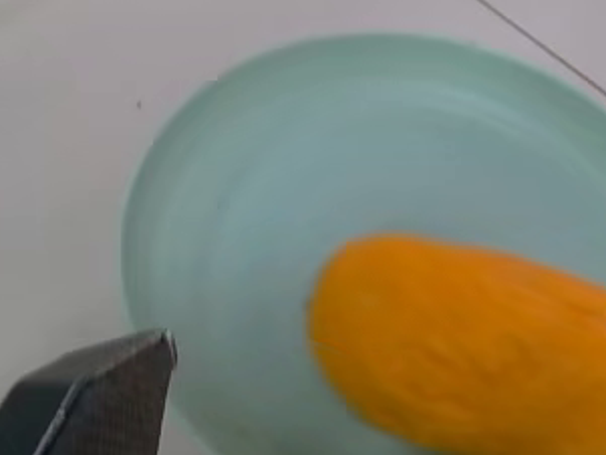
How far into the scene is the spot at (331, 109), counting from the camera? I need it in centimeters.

~31.0 centimeters

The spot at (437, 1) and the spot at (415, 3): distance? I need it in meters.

~0.011 meters

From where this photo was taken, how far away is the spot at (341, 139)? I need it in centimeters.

~30.7 centimeters

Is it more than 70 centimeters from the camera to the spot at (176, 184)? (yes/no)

no

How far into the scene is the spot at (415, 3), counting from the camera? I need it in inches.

~14.9 inches

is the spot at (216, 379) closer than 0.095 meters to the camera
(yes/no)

no

